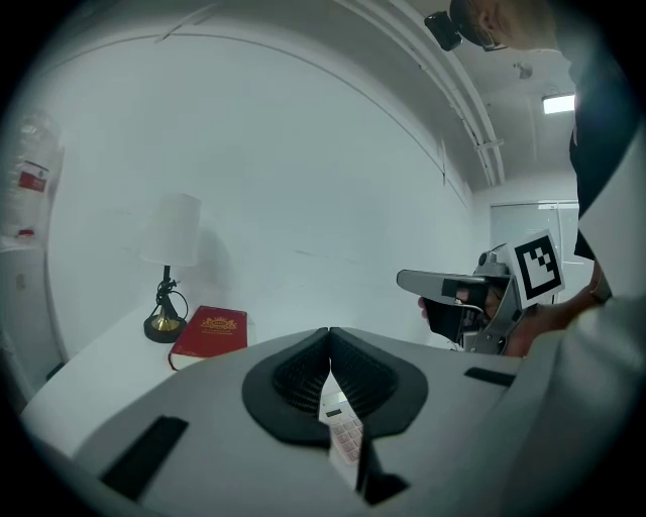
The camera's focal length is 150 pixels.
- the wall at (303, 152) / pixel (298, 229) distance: 34 cm.
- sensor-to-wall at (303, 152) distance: 58 cm.
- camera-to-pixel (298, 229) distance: 59 cm.
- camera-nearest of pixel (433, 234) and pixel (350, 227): Pixel (350, 227).
